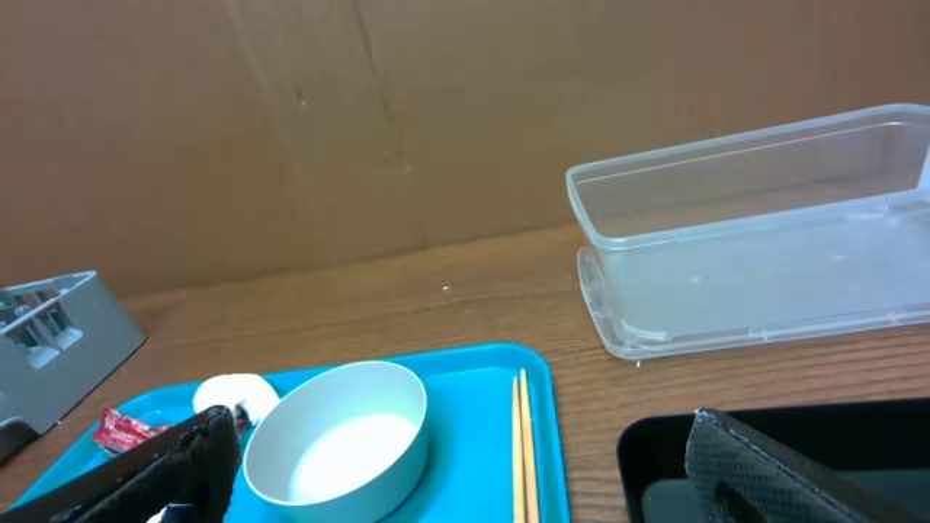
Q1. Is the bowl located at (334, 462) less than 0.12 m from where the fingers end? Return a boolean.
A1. false

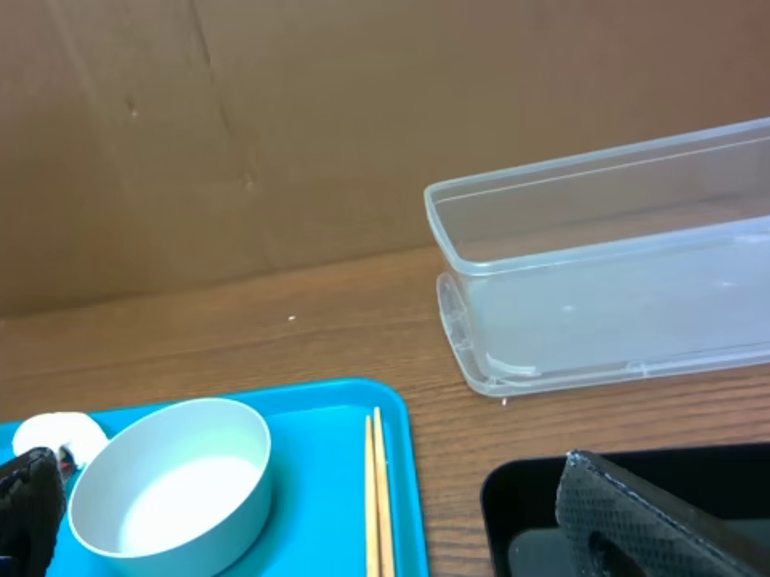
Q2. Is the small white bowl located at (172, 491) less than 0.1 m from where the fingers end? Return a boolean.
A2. false

